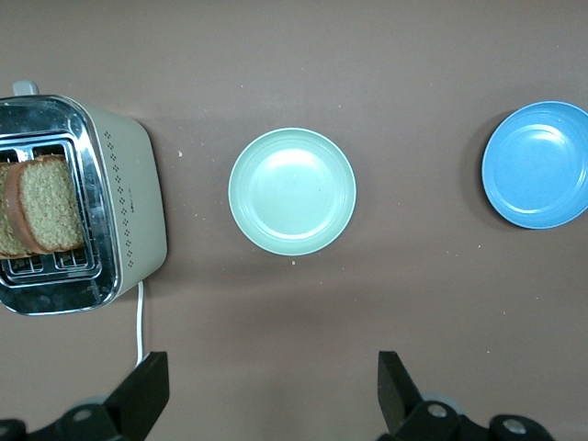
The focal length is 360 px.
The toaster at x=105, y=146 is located 361 mm from the end effector's fingertips.
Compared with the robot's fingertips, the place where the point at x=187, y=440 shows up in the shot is lower.
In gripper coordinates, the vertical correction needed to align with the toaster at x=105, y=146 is 131 mm up.
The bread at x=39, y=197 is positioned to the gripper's left.
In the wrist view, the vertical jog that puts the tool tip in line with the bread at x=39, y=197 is 73 mm up.
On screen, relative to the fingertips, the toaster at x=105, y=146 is higher.
